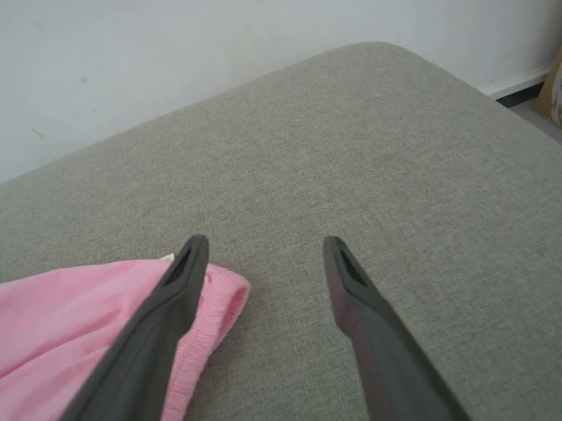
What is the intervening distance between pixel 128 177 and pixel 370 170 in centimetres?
24.1

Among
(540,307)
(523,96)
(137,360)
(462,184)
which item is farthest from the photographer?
(523,96)

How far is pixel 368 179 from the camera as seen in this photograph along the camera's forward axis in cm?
25.0

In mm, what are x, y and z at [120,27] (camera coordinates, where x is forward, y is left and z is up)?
(412, 232, 264)

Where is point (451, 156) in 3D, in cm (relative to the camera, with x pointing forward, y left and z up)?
(25.6, -14.2, 4.5)

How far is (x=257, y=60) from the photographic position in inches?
20.12

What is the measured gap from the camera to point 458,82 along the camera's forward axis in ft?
1.06

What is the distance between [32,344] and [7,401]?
0.04 metres

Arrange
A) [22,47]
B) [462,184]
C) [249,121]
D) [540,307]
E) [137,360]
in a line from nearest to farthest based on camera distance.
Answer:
1. [137,360]
2. [540,307]
3. [462,184]
4. [249,121]
5. [22,47]

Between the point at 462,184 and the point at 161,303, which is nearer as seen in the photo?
the point at 161,303

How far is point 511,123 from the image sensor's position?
271 millimetres

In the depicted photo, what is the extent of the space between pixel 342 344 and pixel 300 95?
27.6 cm

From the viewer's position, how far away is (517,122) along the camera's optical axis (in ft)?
0.89

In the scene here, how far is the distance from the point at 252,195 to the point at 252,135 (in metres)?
0.09

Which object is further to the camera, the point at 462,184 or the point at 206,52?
the point at 206,52

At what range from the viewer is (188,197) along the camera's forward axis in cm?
27.0

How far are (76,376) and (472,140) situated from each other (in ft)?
1.12

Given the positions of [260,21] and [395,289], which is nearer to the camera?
[395,289]

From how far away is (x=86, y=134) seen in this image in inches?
20.12

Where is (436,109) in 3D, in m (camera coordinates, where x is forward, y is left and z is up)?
(0.298, -0.151, 0.099)

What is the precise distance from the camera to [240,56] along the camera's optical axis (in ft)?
1.64

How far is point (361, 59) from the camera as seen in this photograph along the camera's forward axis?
1.287 ft

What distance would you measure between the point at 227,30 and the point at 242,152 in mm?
281
